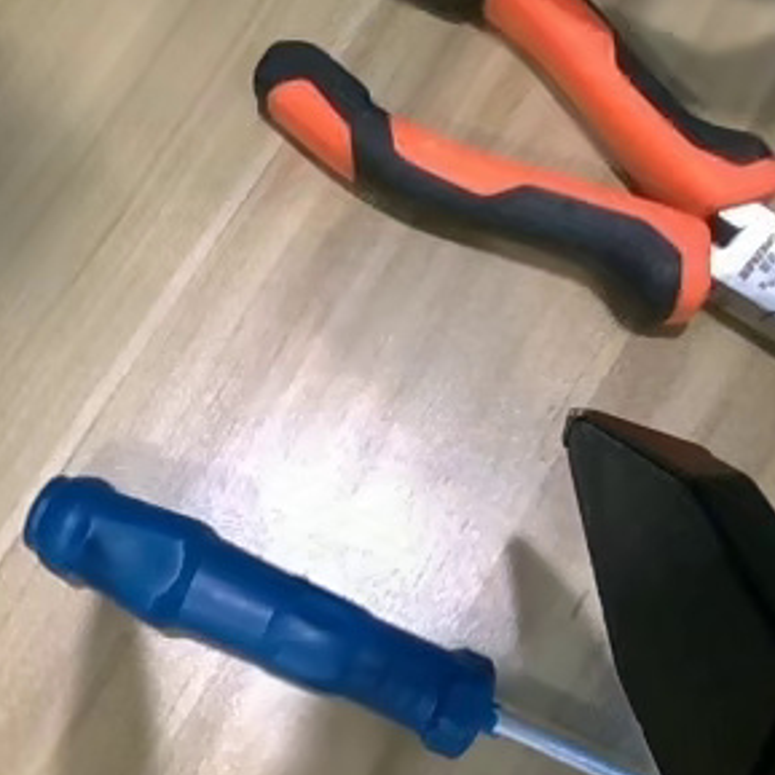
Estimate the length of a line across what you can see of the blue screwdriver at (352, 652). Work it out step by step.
Actual span ≈ 1.6 cm
Endpoints: (332, 695), (371, 613)
Span in pixels = √((371 - 332)² + (695 - 613)²) = 91 px
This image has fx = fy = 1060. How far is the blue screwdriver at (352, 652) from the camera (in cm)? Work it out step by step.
Distance from the camera = focal length · actual span / span in pixels = 1060 · 1.6 / 91 = 18.6 cm
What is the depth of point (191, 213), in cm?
21.5
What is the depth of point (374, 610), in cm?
19.2
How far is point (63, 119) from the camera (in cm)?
22.4
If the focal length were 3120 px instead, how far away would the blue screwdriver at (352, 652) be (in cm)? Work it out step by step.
Distance from the camera = focal length · actual span / span in pixels = 3120 · 1.6 / 91 = 54.9 cm
